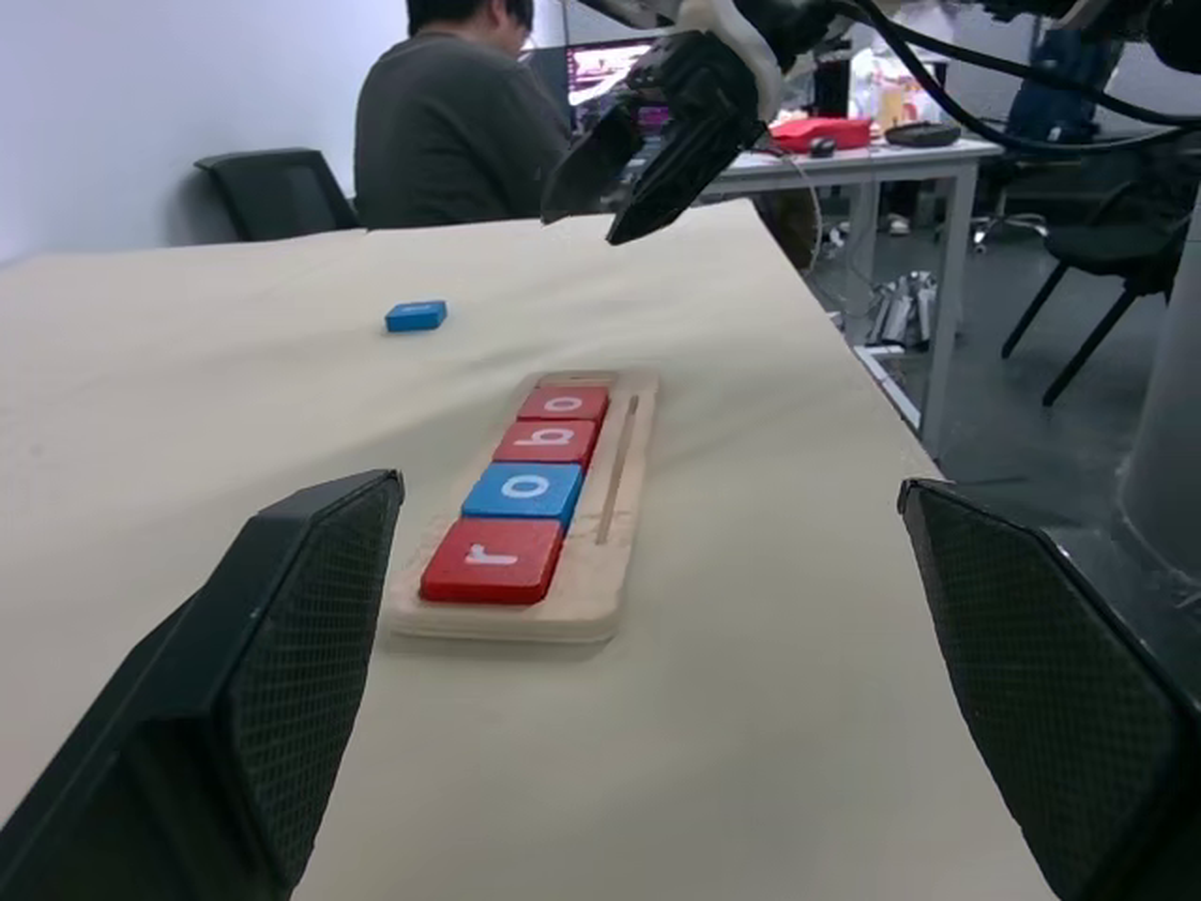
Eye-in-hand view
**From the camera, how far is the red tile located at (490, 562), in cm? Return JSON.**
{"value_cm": 18.3}

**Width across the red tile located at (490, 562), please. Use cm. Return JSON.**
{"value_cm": 3.2}

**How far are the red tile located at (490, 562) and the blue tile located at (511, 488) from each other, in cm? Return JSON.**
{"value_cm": 3.9}

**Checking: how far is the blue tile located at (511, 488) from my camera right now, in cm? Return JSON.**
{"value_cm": 21.8}

